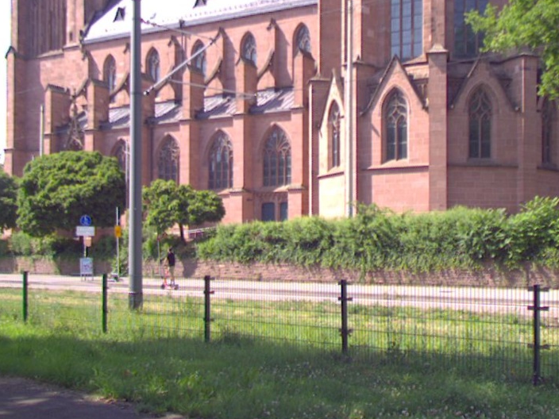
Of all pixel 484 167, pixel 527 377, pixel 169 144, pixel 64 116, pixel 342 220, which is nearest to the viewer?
pixel 527 377

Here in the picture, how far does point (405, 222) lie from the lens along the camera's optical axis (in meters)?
35.2

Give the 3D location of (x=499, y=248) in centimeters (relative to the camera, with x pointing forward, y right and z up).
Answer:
(3161, 882, -155)

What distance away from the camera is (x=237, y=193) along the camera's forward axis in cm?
5879

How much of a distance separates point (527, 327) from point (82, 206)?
37.3m

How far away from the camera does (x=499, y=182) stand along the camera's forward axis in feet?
137

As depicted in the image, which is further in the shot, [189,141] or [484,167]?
[189,141]

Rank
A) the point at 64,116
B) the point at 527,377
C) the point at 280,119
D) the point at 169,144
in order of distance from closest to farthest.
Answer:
1. the point at 527,377
2. the point at 280,119
3. the point at 169,144
4. the point at 64,116

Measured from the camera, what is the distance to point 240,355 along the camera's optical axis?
10.3 m

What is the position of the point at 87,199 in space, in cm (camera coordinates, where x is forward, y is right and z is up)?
(4915, -1183, 58)

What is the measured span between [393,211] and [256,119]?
2019cm

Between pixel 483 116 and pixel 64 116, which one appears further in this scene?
pixel 64 116

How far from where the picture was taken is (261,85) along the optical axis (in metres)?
65.0

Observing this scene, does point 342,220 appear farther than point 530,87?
No

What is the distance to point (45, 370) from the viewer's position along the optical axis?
8.90 meters

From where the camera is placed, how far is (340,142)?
4530cm

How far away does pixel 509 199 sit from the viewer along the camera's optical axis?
41782 millimetres

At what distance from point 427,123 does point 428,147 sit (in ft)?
4.59

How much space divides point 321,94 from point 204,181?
17.1 m

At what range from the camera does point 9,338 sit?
13258 millimetres

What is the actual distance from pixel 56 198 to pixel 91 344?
39052 millimetres

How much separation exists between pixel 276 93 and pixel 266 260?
26220mm

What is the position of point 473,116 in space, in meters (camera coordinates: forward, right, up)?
(42.08, 10.32, 4.78)
